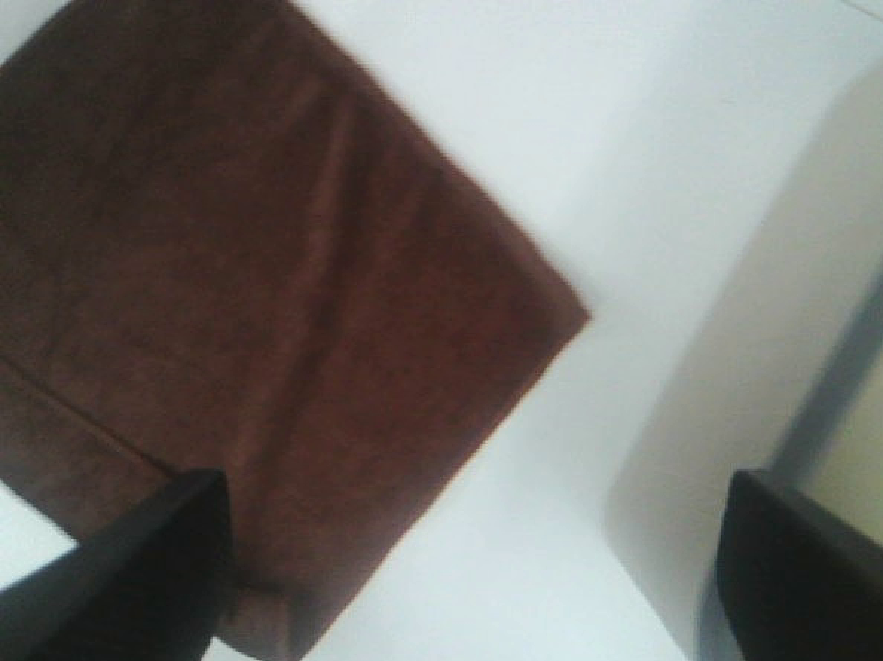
1. If you want to line up with the dark brown towel at x=259, y=285, is it a left or a right move?
[A] left [B] right
[A] left
2. Is the dark brown towel at x=259, y=285 beyond where the jaws end up after a 10 cm advance along their pointing direction?
[A] Yes [B] No
[A] Yes
